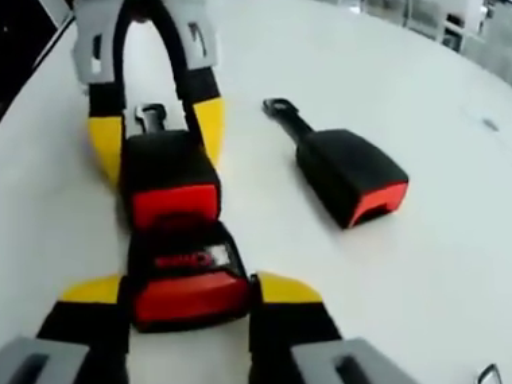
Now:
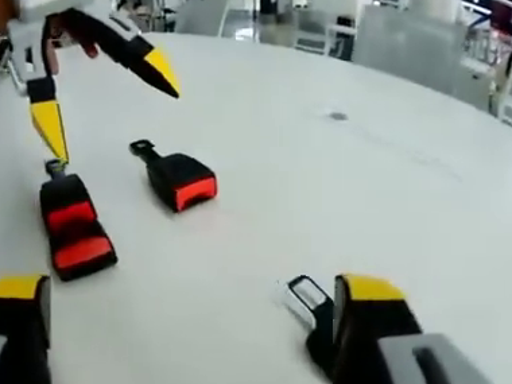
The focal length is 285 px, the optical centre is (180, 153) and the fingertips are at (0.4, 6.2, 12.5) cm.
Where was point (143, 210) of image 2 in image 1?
[288, 209]
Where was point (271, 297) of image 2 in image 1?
out of view
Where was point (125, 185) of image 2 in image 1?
[260, 161]
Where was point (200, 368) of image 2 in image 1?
out of view
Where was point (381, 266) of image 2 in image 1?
out of view
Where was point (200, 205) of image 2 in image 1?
[376, 220]
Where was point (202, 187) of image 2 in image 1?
[388, 197]
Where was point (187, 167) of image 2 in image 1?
[369, 160]
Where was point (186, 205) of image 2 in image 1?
[362, 218]
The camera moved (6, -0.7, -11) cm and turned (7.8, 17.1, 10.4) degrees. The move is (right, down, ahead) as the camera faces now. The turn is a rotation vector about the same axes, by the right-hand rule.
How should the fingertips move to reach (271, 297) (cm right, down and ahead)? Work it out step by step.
Match in image 1: out of view, so can't triangulate
Depth ≈ 18.3 cm
Right of the camera ≈ 6.7 cm
Down from the camera ≈ 10.5 cm
From the fingertips = (right, down, depth) − fingertips = (6.7, 10.5, 18.3) − (0.4, 6.2, 12.5) = (6.3, 4.3, 5.8) cm
Is that point where the fingertips would close? no
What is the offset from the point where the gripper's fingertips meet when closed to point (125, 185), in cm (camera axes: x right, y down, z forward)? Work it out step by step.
Match in image 1: (260, 161)
Lens distortion: small
Without the rotation = (260, 161) rotated by (-7.8, -17.1, -10.4) degrees = (177, 193)
Disparity in x = 177 − 125 = 52 px
Pixels from centre = 177 − 180 = -3 px
Depth = (focal length × move right − pixels from centre × move ahead) ÷ disparity = (285 × 6 − (-3) × (-11)) ÷ 52 = (1710 − 33) ÷ 52 = 1677 ÷ 52 = 32.2 cm
Right of the camera = (x − centre x) × depth ÷ focal length = (125 − 180) × 32.2 ÷ 285 = -6.2 cm
Down from the camera = (y − centre y) × depth ÷ focal length = (185 − 153) × 32.2 ÷ 285 = 3.6 cm
From the fingertips = (right, down, depth) − fingertips = (-6.2, 3.6, 32.2) − (0.4, 6.2, 12.5) = (-6.6, -2.6, 19.7) cm
Is that point where the fingertips would close? no
